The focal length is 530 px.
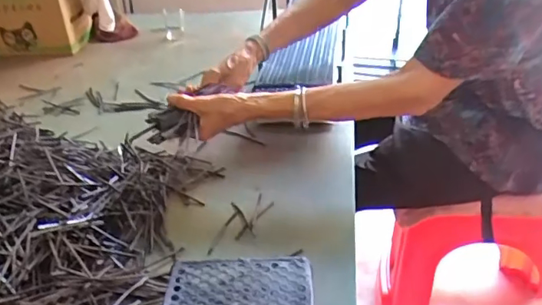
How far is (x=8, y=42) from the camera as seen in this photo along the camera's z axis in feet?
4.769

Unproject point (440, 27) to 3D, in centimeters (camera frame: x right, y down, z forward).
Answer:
(22.5, -16.6, 71.3)

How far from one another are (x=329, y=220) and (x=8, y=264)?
43.3 cm

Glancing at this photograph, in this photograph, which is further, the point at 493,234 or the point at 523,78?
the point at 493,234

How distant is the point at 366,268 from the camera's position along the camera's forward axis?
1549 mm

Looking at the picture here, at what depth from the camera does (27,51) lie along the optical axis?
57.56 inches

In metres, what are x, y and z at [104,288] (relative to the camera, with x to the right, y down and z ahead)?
(-0.199, 0.162, 0.618)

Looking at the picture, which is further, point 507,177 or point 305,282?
point 507,177

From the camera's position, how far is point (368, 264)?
154.7cm

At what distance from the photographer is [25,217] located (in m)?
0.669

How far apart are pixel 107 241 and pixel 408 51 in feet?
7.743

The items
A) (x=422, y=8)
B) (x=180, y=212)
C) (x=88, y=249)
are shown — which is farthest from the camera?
(x=422, y=8)

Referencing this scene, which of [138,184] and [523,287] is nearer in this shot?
[138,184]

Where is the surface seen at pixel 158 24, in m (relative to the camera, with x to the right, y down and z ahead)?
(-0.324, -0.366, 1.505)

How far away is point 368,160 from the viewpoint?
1.001 metres

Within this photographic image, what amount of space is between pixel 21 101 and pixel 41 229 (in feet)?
2.108

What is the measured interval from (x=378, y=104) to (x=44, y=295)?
0.509m

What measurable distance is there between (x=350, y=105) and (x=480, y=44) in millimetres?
188

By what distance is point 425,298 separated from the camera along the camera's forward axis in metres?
1.131

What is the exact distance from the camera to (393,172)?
3.181 feet

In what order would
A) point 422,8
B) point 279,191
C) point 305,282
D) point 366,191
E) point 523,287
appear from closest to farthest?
point 305,282
point 279,191
point 366,191
point 523,287
point 422,8

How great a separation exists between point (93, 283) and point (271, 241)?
23.6 centimetres

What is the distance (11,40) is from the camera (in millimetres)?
1447
